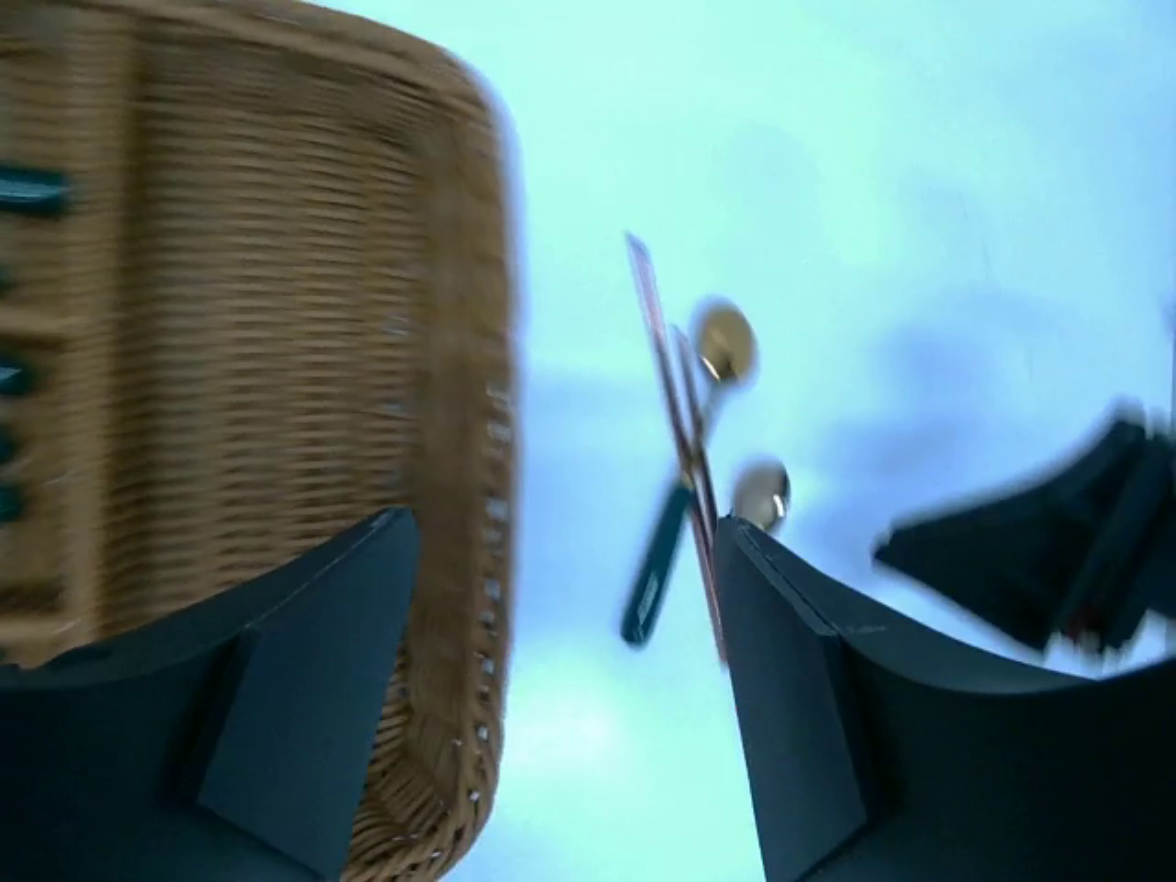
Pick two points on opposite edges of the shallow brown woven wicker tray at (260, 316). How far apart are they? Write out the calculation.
Real span ≈ 15.8 cm
Edges: (22, 441), (511, 441)
Span in pixels = 511 − 22 = 489 px
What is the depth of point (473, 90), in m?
0.249
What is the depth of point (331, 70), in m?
0.237
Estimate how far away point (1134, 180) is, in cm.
61.1
